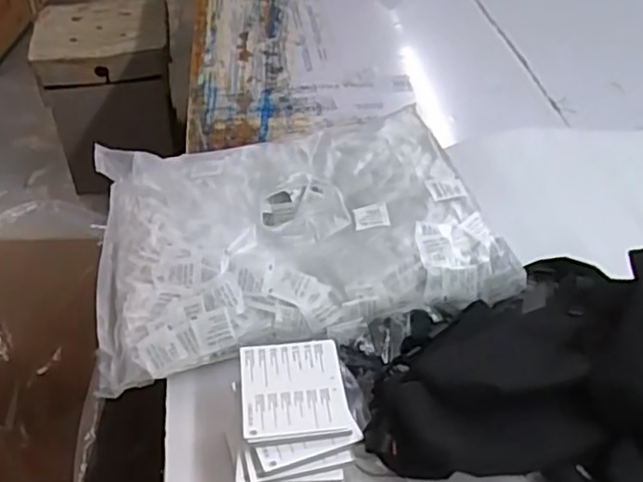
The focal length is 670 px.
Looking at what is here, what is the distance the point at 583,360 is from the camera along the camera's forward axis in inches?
24.64

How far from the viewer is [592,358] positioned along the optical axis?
628 millimetres

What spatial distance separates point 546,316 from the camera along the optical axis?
0.69m

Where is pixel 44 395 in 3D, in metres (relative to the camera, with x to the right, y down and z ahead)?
(-0.481, 0.268, 1.138)

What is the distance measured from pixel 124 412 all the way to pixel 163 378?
0.28m

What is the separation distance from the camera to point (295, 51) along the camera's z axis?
137.9cm

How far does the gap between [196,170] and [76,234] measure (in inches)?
15.93

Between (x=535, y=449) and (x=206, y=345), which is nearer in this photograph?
(x=535, y=449)

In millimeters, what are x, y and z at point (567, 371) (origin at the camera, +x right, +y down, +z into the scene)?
(220, 117, 608)

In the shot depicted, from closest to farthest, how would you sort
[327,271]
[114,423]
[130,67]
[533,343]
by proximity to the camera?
[533,343] → [327,271] → [114,423] → [130,67]

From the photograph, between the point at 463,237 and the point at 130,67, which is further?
the point at 130,67

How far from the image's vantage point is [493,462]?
0.57 metres

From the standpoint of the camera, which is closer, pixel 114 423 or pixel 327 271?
pixel 327 271

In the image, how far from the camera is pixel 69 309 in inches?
44.10

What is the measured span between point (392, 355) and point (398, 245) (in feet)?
0.46

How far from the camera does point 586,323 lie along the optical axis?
0.67m

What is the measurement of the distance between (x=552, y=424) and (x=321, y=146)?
1.652 feet

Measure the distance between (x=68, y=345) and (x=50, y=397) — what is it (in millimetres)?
99

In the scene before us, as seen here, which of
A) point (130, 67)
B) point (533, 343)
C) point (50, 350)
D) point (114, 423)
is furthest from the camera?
point (130, 67)

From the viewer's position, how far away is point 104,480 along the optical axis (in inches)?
35.67

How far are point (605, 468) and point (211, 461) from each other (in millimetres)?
351

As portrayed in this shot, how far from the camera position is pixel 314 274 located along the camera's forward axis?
71.7cm

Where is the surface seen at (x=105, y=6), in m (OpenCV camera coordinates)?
(-0.796, -0.866, 2.432)
